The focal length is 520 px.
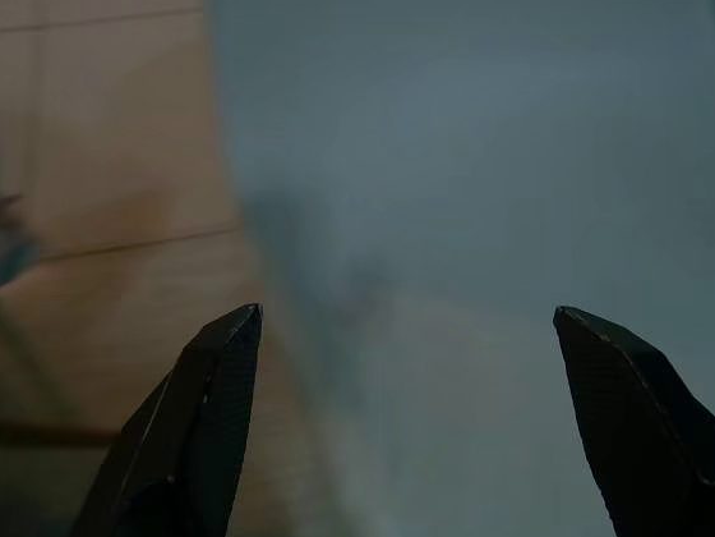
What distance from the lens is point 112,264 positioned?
0.85 meters

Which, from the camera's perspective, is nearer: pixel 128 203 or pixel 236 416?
pixel 236 416

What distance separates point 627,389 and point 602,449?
0.047ft

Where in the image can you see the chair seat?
[531,145]

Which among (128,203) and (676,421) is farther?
(128,203)

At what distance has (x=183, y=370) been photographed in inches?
3.24

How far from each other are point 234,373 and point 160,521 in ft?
0.09

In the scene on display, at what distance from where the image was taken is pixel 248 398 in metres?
0.10

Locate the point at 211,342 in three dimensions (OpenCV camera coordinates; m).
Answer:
(-0.025, 0.013, 0.089)

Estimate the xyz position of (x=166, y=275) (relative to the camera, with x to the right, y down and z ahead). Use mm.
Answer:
(-312, 11, 850)

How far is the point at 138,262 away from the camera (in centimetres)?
85.4

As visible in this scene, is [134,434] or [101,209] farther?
[101,209]

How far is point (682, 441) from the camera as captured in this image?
0.226 feet

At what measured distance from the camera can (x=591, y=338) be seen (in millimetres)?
94

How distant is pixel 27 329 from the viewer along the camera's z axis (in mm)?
813

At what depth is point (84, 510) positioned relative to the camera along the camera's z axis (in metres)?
0.06
